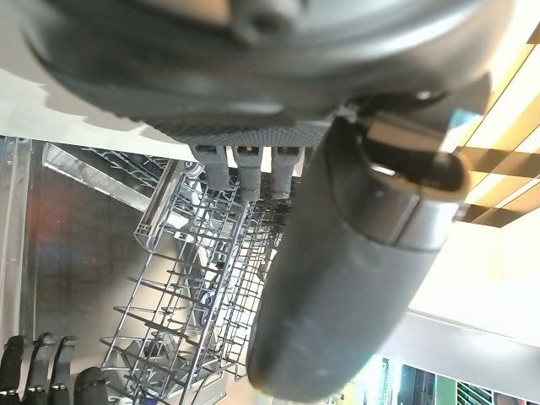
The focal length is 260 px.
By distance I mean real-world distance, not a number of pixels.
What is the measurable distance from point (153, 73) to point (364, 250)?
49 millimetres

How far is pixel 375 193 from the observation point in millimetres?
42

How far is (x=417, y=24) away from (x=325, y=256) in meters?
0.039

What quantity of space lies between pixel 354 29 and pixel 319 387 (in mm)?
75

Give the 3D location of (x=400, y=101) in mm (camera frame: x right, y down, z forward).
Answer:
(21, -20, 46)

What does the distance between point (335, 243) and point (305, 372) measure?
0.118 ft

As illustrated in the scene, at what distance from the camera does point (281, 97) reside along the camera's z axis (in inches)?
1.92

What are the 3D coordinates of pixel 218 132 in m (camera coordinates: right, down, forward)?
(-0.018, -0.023, 0.073)

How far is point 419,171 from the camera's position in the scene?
0.042m

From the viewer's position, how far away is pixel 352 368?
0.200 ft

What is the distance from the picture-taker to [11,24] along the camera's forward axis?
5.84 inches

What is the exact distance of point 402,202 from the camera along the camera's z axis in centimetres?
4.1

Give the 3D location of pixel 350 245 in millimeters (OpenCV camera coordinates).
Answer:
(12, 5, 45)

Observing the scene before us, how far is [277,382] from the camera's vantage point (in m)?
0.066

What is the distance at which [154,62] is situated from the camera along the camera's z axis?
44mm

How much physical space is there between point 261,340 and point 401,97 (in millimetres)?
62

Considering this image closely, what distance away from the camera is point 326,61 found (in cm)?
4.2
